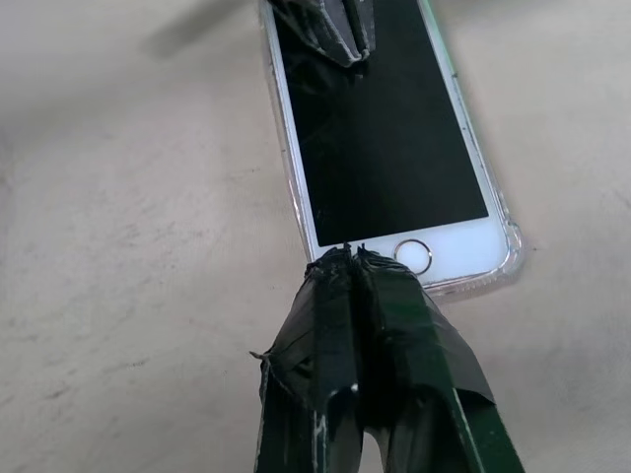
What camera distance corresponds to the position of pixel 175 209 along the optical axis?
116mm

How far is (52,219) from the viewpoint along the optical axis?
12.0cm

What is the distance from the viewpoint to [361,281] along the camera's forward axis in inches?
3.09

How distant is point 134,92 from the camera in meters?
0.127

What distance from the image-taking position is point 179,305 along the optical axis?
0.109 m

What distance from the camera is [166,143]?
0.399 feet

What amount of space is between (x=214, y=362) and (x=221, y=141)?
0.214ft

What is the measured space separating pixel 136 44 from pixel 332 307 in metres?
0.118

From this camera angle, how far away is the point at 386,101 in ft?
0.377

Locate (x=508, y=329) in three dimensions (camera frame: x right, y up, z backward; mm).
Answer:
(51, -24, -99)

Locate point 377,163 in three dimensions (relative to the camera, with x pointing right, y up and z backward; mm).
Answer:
(19, 21, -110)

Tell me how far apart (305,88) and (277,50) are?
0.054 ft

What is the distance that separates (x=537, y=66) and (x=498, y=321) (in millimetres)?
76

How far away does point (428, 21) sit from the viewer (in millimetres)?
119

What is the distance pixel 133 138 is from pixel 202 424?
0.289ft

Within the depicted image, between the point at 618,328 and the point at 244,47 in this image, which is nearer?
the point at 618,328

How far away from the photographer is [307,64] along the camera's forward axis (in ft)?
0.391

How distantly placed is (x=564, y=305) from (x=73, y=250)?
13.9 centimetres

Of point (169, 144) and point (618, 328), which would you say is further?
point (169, 144)

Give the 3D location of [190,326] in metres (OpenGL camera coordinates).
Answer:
(-0.033, -0.025, -0.107)
